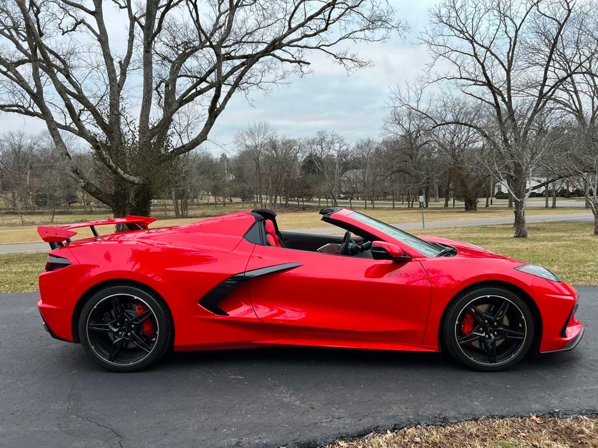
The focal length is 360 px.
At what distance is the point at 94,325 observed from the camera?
9.48ft

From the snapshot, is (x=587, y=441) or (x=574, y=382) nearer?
(x=587, y=441)

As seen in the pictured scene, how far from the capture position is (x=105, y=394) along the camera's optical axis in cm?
257

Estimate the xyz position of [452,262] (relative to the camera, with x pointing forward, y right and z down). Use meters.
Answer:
(2.85, 1.23, 0.31)

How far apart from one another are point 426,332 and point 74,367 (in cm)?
294

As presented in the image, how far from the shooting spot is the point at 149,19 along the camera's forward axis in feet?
40.8

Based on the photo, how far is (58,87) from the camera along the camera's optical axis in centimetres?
999

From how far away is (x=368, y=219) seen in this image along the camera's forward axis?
3391mm

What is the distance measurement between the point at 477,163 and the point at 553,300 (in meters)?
17.9

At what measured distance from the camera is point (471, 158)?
2438 centimetres

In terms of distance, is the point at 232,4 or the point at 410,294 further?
the point at 232,4

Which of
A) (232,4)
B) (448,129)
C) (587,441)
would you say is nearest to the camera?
(587,441)

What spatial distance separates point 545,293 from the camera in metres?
2.74

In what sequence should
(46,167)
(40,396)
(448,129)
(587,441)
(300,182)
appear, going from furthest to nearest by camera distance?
(300,182) > (448,129) > (46,167) > (40,396) > (587,441)

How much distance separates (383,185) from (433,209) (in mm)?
11440

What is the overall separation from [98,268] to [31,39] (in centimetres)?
1150

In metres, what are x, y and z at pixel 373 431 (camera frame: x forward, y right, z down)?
(2.07, 0.43, 1.21)

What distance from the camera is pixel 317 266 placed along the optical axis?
2.85 m

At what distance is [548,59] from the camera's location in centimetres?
1689

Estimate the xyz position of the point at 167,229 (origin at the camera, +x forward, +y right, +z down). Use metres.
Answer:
(3.31, -1.21, 0.05)

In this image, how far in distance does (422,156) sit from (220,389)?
2107 inches

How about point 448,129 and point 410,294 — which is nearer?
point 410,294

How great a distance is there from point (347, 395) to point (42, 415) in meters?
2.01
